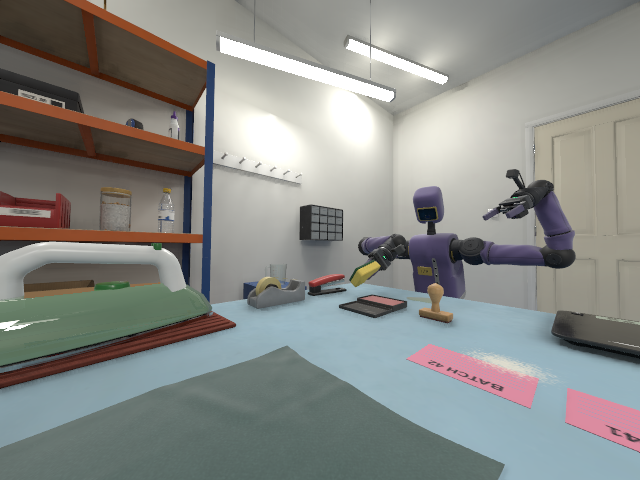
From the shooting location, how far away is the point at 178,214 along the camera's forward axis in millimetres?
1419

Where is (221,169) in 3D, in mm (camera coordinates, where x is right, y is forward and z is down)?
(-691, 1596, -495)

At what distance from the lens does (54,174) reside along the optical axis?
1.083 meters

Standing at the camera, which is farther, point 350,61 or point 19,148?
point 350,61

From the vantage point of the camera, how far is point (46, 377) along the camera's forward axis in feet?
0.866

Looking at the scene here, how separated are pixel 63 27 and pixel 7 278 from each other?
1.323 metres

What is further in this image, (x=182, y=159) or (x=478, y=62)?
(x=478, y=62)

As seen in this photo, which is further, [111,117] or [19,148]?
[111,117]

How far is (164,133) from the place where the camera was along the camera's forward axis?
1.377m

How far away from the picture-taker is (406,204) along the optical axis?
295.6cm

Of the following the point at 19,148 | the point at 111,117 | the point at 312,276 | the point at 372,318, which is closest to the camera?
the point at 372,318

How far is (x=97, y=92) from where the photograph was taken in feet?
3.887

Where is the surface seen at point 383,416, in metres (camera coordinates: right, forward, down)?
(0.058, 0.208, 0.161)

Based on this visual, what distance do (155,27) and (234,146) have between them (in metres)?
0.748

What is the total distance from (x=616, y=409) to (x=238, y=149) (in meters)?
1.900

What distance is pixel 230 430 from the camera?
191mm

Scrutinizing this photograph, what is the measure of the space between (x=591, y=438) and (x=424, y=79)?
3080 mm

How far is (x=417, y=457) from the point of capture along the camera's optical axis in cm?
16.8

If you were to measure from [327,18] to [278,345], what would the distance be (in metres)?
2.407

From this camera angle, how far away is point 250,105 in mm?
1746

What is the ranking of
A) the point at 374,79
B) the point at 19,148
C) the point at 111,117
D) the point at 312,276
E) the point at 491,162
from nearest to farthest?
the point at 19,148 < the point at 111,117 < the point at 312,276 < the point at 491,162 < the point at 374,79

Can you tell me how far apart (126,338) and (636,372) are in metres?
0.684

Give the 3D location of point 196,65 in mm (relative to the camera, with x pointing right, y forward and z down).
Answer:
(-614, 1130, -867)
